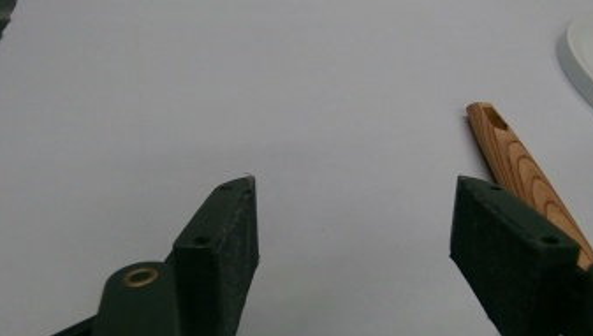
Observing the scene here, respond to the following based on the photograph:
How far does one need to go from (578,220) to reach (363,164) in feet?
0.361

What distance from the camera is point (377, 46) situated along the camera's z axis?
0.862ft

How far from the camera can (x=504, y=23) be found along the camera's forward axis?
312 millimetres

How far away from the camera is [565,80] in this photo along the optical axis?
26.5 cm

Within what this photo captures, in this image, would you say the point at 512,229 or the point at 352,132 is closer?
the point at 512,229

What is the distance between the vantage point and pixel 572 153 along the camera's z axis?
8.39 inches

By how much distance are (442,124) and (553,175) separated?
0.065 metres

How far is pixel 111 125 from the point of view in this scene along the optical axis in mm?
185

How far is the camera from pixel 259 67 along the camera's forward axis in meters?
0.230

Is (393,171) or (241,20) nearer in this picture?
(393,171)

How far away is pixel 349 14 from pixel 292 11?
0.139 feet

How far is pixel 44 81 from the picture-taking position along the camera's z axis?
20.0 cm

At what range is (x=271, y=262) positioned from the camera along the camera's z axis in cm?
14.7

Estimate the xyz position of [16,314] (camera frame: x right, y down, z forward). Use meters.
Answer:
(-0.091, 0.048, 0.125)

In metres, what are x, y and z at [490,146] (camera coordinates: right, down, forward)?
(0.099, -0.011, 0.191)

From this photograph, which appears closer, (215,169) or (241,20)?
(215,169)

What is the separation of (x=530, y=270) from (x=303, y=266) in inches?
3.59

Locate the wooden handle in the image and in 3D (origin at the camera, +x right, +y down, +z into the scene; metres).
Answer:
(527, 178), at (0.105, 0.005, 0.168)
